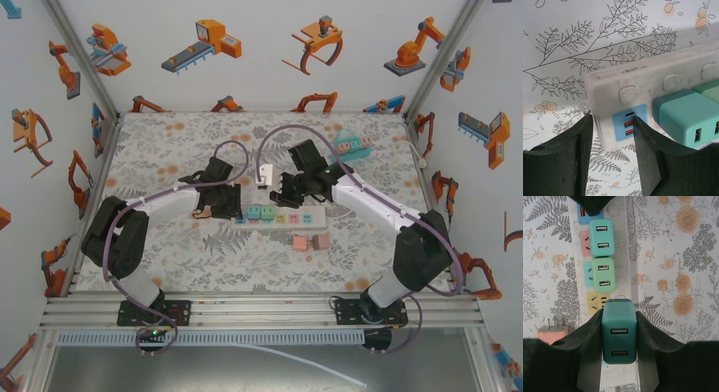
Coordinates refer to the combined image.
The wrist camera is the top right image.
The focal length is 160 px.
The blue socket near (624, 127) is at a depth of 15.0 centimetres.
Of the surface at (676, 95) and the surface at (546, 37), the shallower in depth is the surface at (546, 37).
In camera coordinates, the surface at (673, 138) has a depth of 13.0 centimetres.
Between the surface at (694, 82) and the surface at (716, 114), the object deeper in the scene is the surface at (694, 82).
